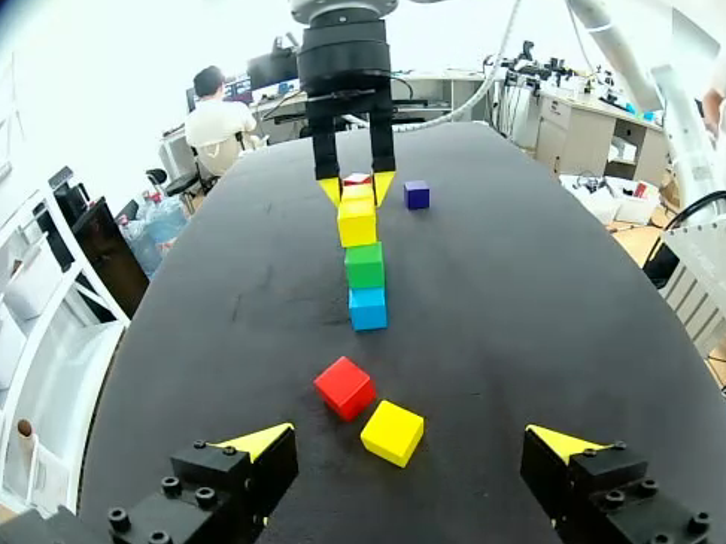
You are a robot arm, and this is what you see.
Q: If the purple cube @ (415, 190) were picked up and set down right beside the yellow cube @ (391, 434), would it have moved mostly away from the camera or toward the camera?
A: toward the camera
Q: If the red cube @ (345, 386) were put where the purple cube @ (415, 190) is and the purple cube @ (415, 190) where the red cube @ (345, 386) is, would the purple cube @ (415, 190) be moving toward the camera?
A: yes
